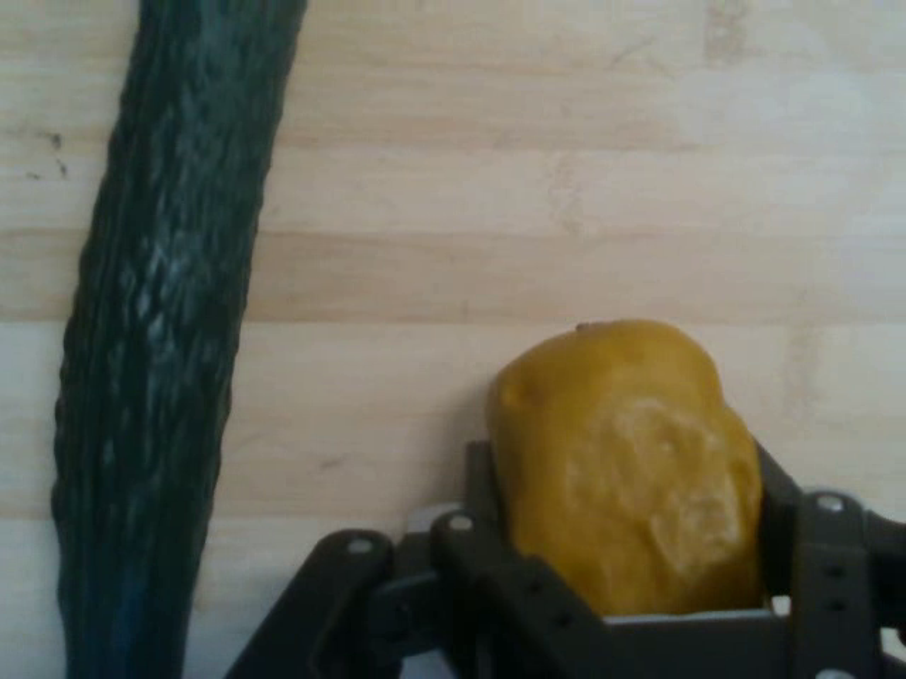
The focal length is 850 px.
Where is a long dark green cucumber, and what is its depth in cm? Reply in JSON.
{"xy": [152, 331], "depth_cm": 16.8}
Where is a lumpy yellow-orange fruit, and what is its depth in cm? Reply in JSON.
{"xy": [627, 460], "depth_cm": 14.4}
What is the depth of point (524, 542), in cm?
14.2
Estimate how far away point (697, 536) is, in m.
0.14
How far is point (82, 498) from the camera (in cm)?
16.9
